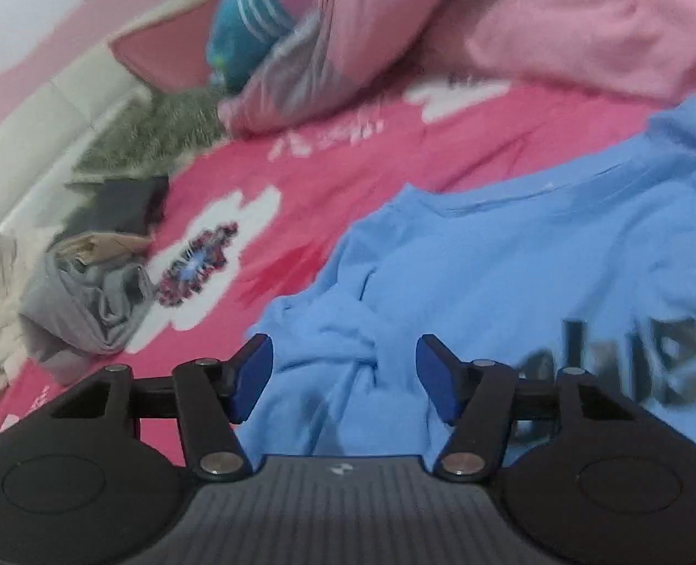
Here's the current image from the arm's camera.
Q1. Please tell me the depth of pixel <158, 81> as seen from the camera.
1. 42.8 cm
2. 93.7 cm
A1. 2

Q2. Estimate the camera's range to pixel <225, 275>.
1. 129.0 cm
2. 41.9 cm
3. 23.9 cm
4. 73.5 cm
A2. 2

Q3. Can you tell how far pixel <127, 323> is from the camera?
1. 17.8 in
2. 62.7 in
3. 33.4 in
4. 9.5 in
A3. 1

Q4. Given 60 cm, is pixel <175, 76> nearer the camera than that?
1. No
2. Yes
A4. 1

